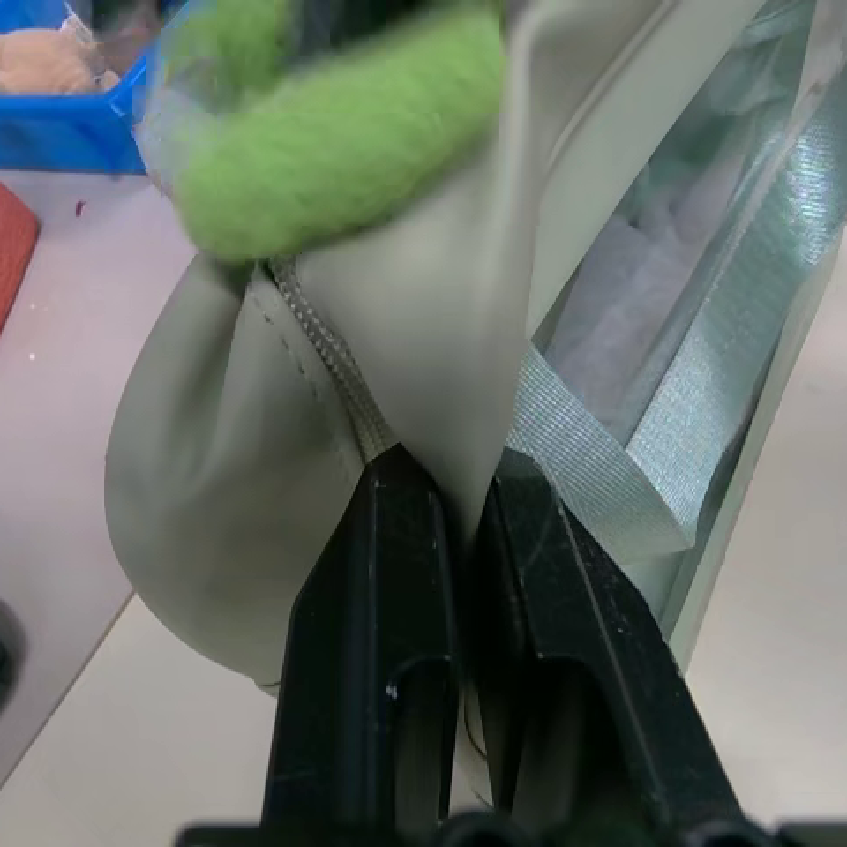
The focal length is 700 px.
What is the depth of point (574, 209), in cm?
10.1
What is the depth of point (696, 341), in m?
0.155
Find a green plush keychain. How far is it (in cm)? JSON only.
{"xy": [313, 149], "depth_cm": 7.2}
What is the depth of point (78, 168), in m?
0.468
